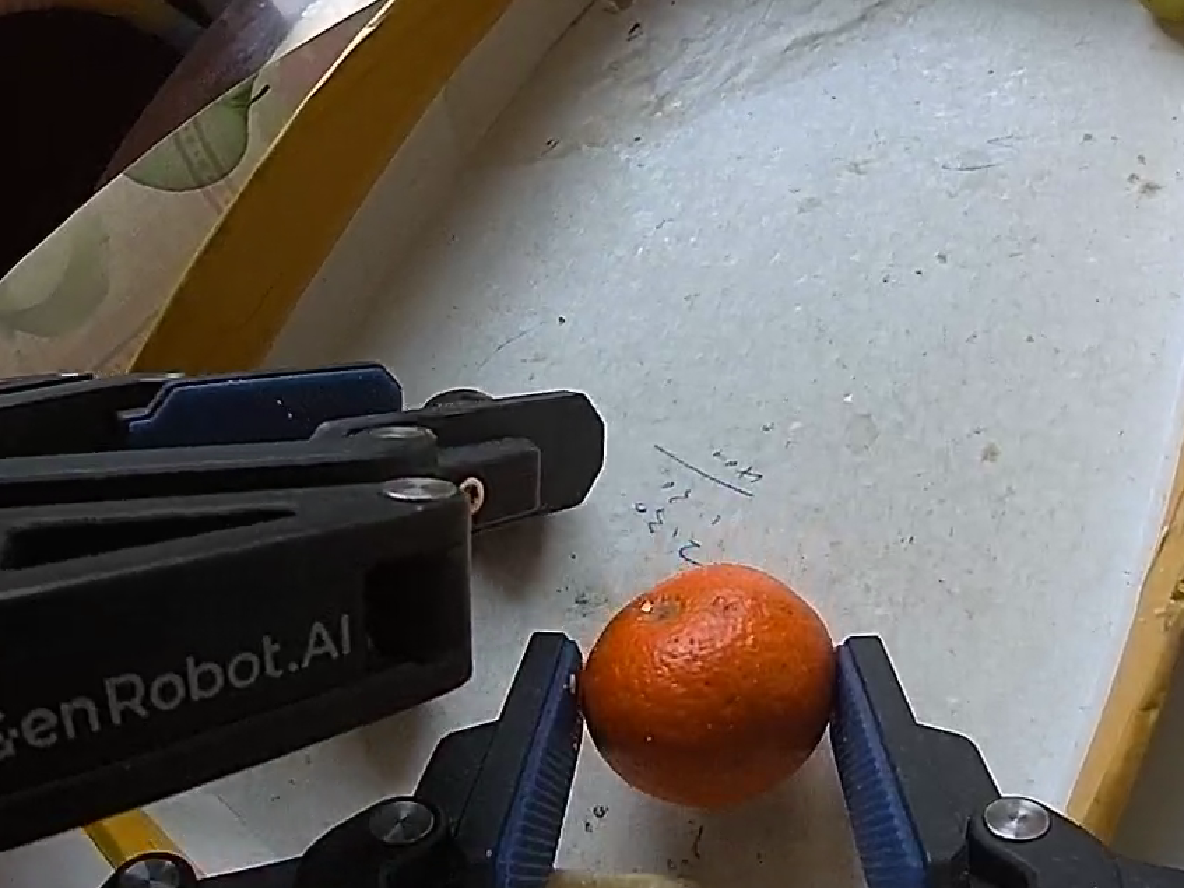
Input: How far should the jaws open to grab the orange at column 703, row 688? Answer in m.
Output: 0.034 metres
Input: distance camera the yellow-rimmed white tray
Answer in m.
Output: 0.194 metres
